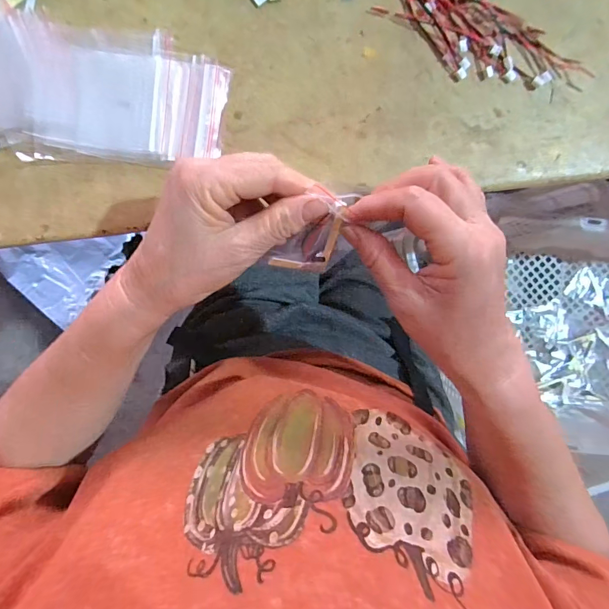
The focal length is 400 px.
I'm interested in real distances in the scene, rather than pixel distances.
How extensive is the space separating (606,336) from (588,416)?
6.09 inches

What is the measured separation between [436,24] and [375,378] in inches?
12.04

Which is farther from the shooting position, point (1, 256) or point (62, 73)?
point (1, 256)

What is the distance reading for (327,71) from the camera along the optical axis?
0.300m

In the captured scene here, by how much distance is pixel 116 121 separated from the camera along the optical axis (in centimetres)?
28.4

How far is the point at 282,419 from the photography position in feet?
0.965

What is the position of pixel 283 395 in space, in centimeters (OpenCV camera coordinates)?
(-1.6, 6.9, 30.7)

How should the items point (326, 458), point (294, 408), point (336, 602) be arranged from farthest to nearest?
1. point (294, 408)
2. point (326, 458)
3. point (336, 602)

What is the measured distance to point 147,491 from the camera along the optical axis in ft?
0.789

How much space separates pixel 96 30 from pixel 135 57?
35 millimetres

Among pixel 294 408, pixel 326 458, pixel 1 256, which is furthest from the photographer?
pixel 1 256

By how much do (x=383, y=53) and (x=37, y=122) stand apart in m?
0.265

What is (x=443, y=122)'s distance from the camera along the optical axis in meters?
0.312

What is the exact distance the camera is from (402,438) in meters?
0.302

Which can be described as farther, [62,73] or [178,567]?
[62,73]

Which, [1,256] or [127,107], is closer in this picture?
[127,107]

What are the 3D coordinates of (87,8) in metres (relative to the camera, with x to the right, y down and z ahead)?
(-0.161, -0.220, 0.277)

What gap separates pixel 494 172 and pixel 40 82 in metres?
0.352

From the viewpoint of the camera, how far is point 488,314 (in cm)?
20.8

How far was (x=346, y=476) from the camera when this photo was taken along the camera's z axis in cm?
26.0

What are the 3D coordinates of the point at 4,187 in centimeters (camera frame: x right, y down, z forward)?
(-22.6, -8.8, 28.7)

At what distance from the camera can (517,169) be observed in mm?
318

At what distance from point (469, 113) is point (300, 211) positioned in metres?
0.192
